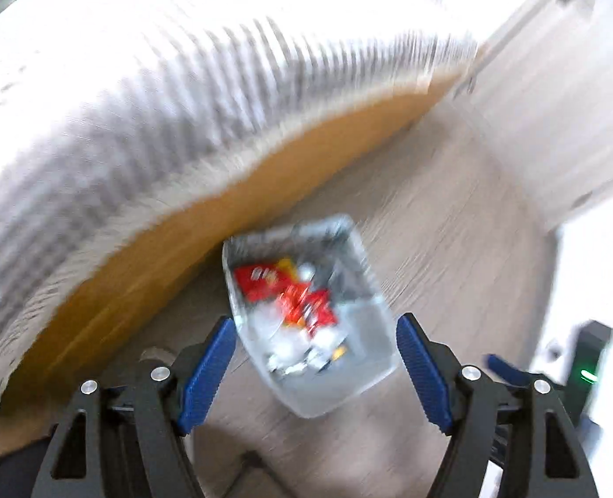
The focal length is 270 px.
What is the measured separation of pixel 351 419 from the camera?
1.806ft

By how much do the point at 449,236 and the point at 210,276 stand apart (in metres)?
0.729

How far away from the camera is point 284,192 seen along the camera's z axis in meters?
0.438

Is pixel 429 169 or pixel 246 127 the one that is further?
pixel 429 169

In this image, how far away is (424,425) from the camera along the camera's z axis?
0.586 m

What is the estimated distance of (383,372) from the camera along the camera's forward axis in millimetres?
402

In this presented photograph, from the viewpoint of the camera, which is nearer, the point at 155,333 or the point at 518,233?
the point at 155,333

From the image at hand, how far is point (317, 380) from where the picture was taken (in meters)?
0.484

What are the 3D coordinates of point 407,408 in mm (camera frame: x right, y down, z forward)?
(263, 422, 592)

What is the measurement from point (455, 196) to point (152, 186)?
98.7cm

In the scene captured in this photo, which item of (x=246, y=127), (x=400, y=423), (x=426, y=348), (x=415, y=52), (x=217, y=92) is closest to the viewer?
(x=426, y=348)

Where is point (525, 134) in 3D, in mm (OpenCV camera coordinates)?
(1026, -543, 877)

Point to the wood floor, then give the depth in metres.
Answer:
(472, 263), 0.802 metres

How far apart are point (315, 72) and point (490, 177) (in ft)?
3.905

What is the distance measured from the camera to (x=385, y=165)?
2.711ft

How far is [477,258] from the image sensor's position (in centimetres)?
81.5

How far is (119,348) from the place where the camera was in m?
0.438

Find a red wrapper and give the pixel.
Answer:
(259, 282)

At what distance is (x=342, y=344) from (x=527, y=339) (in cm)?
87.2

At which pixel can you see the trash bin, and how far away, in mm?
(349, 386), 406 mm
